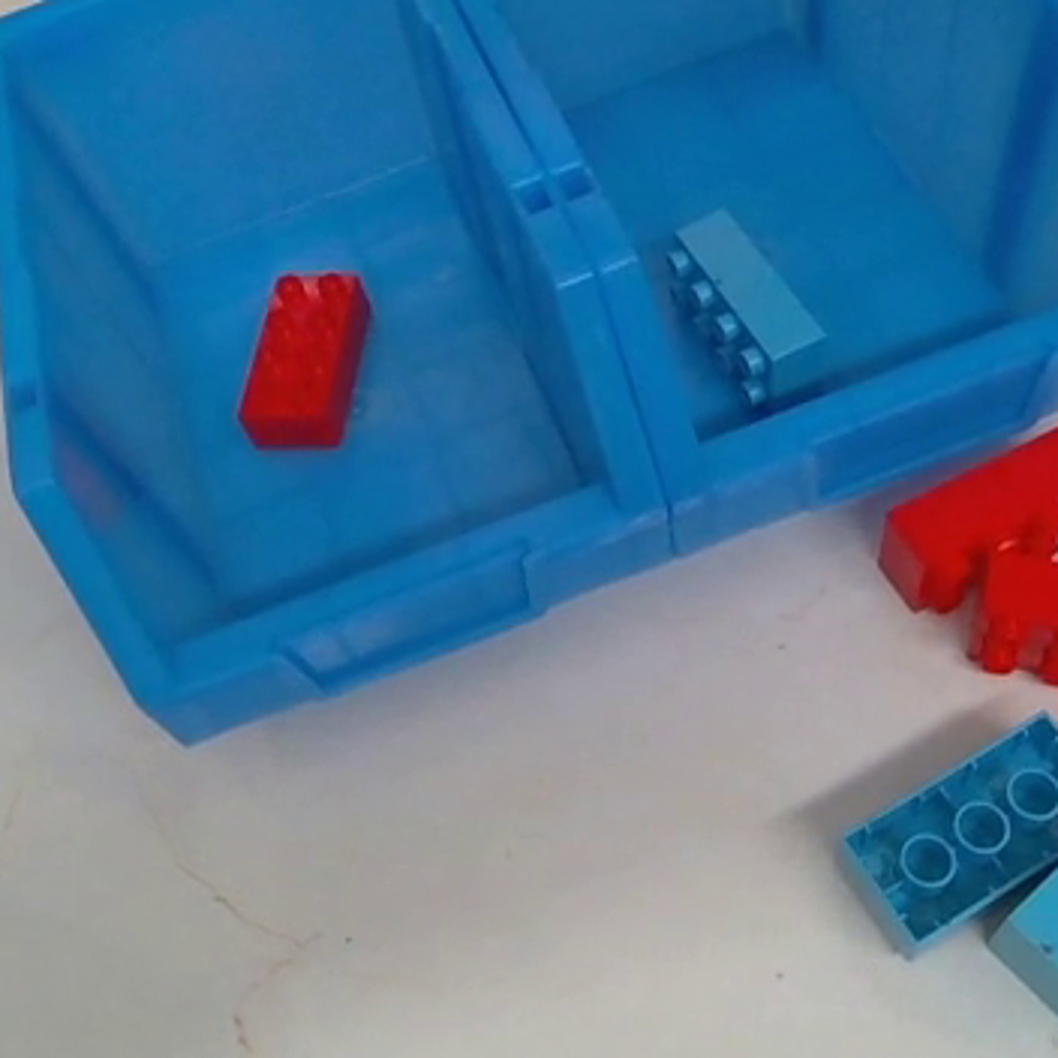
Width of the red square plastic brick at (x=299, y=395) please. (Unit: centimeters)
3.6 centimeters.
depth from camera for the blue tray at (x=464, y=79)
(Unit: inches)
13.2 inches.
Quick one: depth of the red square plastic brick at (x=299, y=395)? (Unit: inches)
15.9 inches.
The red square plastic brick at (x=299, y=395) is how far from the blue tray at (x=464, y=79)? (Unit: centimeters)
12.2 centimeters.
